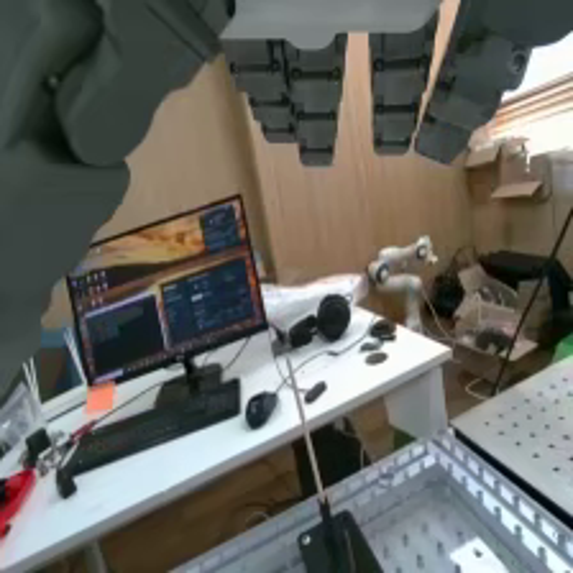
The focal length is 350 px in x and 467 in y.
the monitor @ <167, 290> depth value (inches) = 41.1
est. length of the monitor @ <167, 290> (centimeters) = 53.9
